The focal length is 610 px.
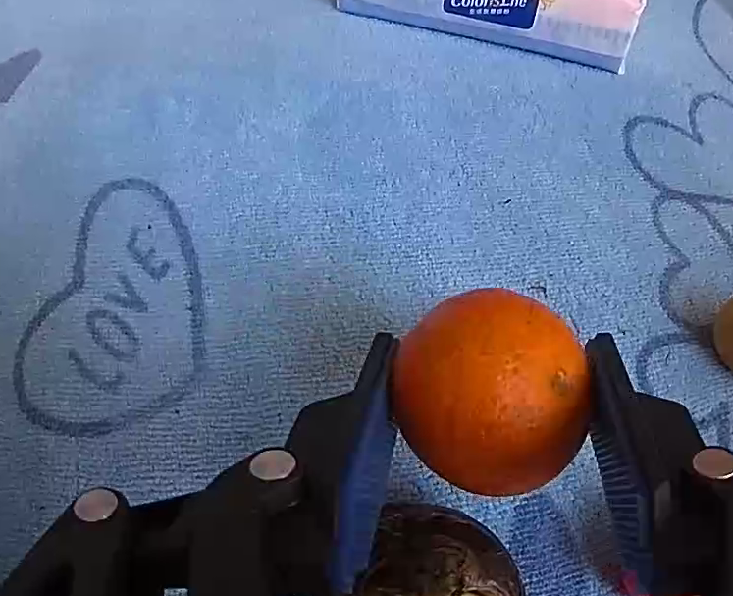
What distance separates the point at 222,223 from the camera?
179mm

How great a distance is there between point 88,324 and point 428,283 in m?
0.098

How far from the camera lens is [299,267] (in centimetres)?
17.3

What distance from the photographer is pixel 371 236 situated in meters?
0.181

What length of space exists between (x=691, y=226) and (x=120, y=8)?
253 mm

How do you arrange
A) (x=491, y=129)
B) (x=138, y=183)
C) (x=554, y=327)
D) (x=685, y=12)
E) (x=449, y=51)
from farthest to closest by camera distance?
(x=685, y=12) > (x=449, y=51) > (x=491, y=129) > (x=138, y=183) > (x=554, y=327)

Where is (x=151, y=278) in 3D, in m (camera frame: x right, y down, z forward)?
(-0.063, -0.004, 0.168)

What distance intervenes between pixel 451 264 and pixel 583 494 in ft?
0.250

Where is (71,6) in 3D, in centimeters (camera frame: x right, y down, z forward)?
(-14.4, -12.4, 23.3)

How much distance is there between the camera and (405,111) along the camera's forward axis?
0.208 m

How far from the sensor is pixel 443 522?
12.1 centimetres

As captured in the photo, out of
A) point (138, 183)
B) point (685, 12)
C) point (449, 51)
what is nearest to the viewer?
point (138, 183)

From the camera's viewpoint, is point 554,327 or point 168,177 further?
point 168,177

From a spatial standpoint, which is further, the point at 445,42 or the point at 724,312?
the point at 445,42

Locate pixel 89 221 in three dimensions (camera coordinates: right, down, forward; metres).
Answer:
(-0.087, -0.020, 0.174)

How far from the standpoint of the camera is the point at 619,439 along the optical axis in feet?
0.279

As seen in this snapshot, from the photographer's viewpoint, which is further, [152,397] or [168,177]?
[168,177]

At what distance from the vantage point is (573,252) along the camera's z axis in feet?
0.595

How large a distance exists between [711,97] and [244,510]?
0.252 meters

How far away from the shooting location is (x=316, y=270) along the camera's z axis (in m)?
0.173

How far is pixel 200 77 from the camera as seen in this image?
21.1 centimetres

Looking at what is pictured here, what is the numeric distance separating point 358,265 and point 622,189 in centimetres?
9.8
